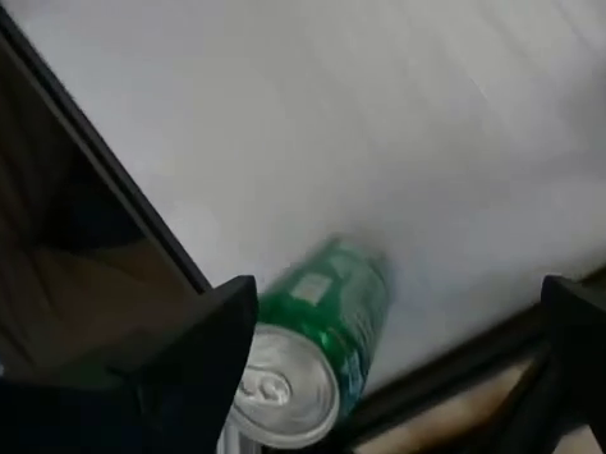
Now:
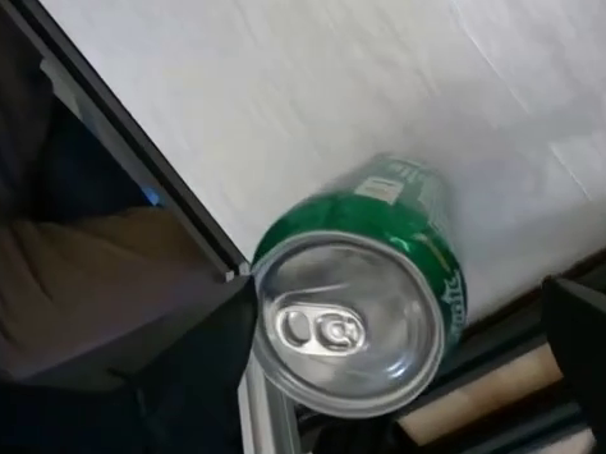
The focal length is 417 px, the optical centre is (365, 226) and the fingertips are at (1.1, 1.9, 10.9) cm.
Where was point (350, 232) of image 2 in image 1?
[283, 327]
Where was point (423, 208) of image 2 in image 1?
[339, 304]
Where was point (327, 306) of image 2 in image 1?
[267, 372]
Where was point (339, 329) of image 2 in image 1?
[273, 387]
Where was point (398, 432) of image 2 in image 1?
out of view
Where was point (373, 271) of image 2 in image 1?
[296, 353]
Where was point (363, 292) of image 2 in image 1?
[290, 365]
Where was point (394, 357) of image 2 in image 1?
[309, 409]
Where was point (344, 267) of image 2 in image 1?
[278, 349]
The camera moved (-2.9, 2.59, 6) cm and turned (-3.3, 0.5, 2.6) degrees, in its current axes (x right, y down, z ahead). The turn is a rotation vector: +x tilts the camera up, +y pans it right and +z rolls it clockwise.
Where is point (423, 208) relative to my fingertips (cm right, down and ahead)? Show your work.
Same point in image 1: (339, 304)
Lens distortion: small
Without the rotation = (339, 304) rotated by (3.3, -0.5, -2.6) degrees = (339, 281)
Disparity in x = 339 − 423 = -84 px
Pixels from centre = 339 − 365 = -26 px
Depth = (focal length × move right − pixels from centre × move ahead) / disparity = (417 × (-2.9) − (-26) × 6) / (-84) = (-1209.3 − (-156)) / (-84) = -1053.3 / (-84) = 12.5 cm
Right of the camera = (x − centre x) × depth / focal length = (423 − 365) × 12.5 / 417 = 1.7 cm
Down from the camera = (y − centre y) × depth / focal length = (208 − 226) × 12.5 / 417 = -0.5 cm
From the fingertips = (right, down, depth) − fingertips = (1.7, -0.5, 12.5) − (1.1, 1.9, 10.9) = (0.6, -2.4, 1.6) cm
Between the fingers? no
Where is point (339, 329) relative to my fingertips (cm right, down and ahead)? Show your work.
Same point in image 1: (273, 387)
Lens distortion: small
Without the rotation = (273, 387) rotated by (3.3, -0.5, -2.6) degrees = (278, 364)
Disparity in x = 278 − 339 = -61 px
Pixels from centre = 278 − 365 = -87 px
Depth = (focal length × move right − pixels from centre × move ahead) / disparity = (417 × (-2.9) − (-87) × 6) / (-61) = (-1209.3 − (-522)) / (-61) = -687.3 / (-61) = 11.3 cm
Right of the camera = (x − centre x) × depth / focal length = (339 − 365) × 11.3 / 417 = -0.7 cm
Down from the camera = (y − centre y) × depth / focal length = (329 − 226) × 11.3 / 417 = 2.8 cm
From the fingertips = (right, down, depth) − fingertips = (-0.7, 2.8, 11.3) − (1.1, 1.9, 10.9) = (-1.8, 0.9, 0.4) cm
Between the fingers? maybe
